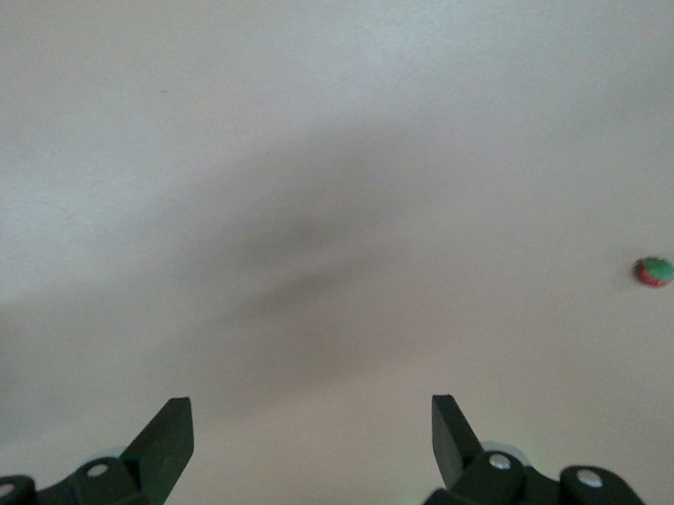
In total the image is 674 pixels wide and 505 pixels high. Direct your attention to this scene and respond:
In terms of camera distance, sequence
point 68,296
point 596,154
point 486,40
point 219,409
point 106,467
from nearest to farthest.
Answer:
point 106,467 < point 486,40 < point 596,154 < point 68,296 < point 219,409

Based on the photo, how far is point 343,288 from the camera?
1.603 feet

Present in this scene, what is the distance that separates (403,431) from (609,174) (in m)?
0.41

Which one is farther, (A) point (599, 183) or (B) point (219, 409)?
(B) point (219, 409)

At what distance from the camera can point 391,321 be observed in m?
0.50

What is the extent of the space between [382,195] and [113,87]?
0.975ft

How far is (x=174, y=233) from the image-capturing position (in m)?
0.47

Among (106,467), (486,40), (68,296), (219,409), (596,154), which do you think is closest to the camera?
(106,467)

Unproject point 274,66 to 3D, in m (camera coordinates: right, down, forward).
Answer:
(-0.064, -0.184, 0.398)

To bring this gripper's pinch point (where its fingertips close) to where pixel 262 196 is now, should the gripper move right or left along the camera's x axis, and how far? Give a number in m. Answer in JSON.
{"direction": "left", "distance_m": 0.074}

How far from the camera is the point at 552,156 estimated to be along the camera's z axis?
16.62 inches

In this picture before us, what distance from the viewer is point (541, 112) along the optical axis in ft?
1.33

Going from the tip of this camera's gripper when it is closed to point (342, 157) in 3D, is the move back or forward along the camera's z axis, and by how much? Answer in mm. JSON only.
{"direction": "forward", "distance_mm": 266}

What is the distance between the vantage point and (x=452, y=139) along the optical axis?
420 mm

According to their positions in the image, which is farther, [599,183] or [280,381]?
[280,381]

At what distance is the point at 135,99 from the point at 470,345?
473 mm

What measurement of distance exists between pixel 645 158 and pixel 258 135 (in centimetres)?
40.2

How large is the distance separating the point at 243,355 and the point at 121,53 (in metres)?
0.36

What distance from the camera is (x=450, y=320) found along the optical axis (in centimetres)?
50.0

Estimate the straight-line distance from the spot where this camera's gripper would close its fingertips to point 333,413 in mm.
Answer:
427

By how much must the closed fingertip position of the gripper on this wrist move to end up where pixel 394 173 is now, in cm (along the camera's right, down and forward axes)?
(6.9, -14.6, 27.1)

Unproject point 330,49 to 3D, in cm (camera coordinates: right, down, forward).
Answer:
(-0.9, -19.7, 39.1)

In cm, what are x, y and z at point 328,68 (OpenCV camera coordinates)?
(-1.1, -18.2, 39.8)

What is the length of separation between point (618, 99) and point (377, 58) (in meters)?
0.24

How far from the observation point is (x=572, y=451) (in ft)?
1.87

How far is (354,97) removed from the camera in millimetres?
407

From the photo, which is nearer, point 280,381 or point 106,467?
point 106,467
